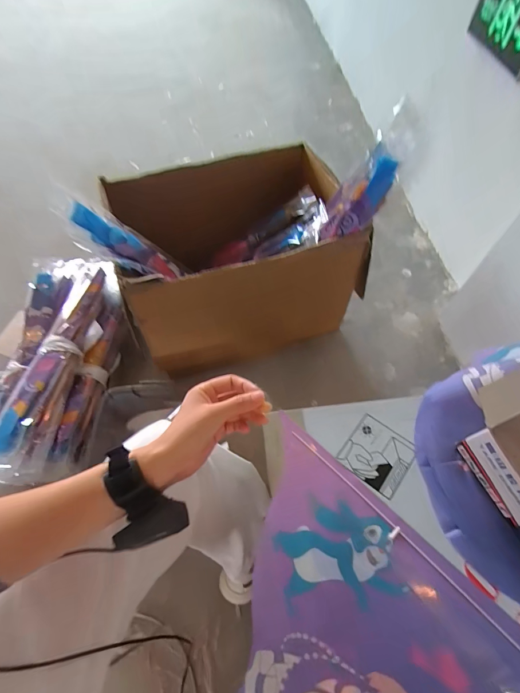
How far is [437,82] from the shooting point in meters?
1.402

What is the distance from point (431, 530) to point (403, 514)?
39 millimetres

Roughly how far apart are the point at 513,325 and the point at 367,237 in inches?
25.06

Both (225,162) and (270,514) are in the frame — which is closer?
(270,514)

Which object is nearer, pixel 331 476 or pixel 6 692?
pixel 6 692

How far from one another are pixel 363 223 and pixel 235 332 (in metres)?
0.419

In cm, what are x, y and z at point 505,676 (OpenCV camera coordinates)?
(27.3, 36.7, 33.4)

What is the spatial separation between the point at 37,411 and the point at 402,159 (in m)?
0.996

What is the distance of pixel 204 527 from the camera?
50.6cm

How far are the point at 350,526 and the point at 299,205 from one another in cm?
86.8

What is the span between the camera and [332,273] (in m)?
0.864

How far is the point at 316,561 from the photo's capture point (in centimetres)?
39.6

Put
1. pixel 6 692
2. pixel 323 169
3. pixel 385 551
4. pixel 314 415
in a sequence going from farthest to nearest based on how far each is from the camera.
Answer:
pixel 323 169, pixel 314 415, pixel 385 551, pixel 6 692

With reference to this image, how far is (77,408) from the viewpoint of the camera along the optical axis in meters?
0.846

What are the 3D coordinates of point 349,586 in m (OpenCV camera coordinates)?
(0.109, 0.296, 0.380)

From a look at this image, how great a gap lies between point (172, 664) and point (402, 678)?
0.590 metres

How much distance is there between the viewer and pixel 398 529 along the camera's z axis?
0.417 metres

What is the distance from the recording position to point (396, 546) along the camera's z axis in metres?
0.407

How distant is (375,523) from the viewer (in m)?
0.421

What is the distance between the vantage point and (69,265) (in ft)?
3.753

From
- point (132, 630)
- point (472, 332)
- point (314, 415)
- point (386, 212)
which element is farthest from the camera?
point (386, 212)

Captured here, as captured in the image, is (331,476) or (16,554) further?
(331,476)

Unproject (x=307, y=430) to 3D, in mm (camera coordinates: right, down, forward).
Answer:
(72, 130, 495)
